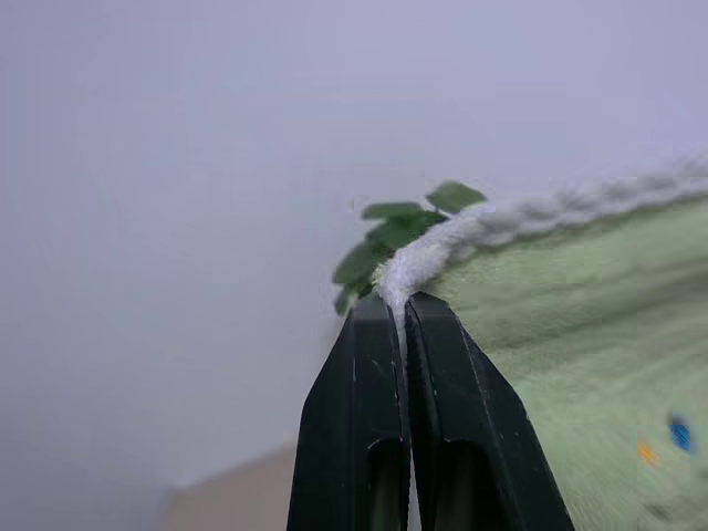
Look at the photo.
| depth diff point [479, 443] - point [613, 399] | -0.05 m |
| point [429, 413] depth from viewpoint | 0.06 m |
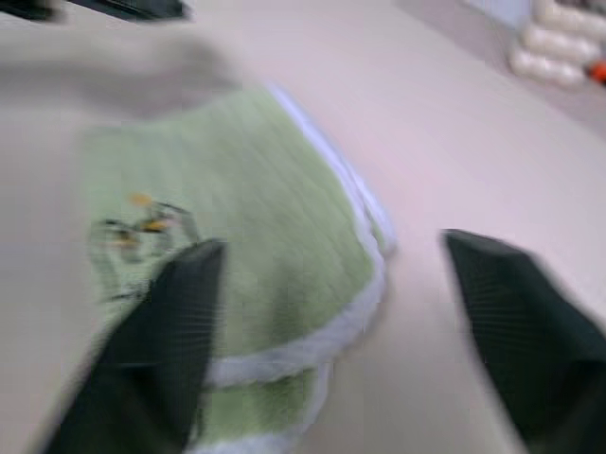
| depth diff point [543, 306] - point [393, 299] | -0.10 m |
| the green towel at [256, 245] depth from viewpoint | 0.18 m |
